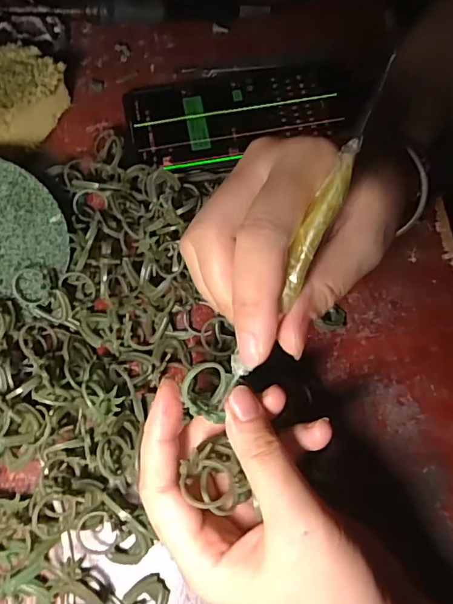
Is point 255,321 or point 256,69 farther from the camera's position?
point 256,69

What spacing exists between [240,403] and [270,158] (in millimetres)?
106

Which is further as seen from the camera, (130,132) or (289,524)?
(130,132)

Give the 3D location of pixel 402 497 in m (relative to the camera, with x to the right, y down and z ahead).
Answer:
(0.101, 0.112, 0.275)

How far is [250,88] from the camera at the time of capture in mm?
360

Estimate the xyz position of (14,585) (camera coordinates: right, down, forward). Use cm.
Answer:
(-11.0, 14.8, 25.0)

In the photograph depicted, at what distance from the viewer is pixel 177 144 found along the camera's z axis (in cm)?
34.2

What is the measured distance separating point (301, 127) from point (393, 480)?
0.806 feet

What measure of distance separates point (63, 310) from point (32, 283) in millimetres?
27

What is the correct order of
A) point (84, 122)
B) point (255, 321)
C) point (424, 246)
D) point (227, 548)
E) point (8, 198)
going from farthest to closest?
point (84, 122) > point (424, 246) > point (8, 198) > point (227, 548) > point (255, 321)

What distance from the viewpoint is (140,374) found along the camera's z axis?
0.297 m

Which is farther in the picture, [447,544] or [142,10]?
[142,10]

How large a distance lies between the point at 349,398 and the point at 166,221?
0.156 meters

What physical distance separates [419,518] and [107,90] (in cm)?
36.7

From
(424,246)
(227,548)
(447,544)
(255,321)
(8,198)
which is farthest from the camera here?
(424,246)

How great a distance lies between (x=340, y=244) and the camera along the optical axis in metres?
0.201

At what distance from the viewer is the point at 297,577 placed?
183 millimetres

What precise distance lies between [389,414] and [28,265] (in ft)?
0.784

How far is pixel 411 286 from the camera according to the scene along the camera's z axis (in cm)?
31.9

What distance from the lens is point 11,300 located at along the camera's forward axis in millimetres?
293

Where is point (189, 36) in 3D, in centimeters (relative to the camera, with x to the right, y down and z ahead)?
(-3.0, -21.6, 39.2)

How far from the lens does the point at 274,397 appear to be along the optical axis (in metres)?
0.224

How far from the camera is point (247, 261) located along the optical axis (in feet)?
0.575
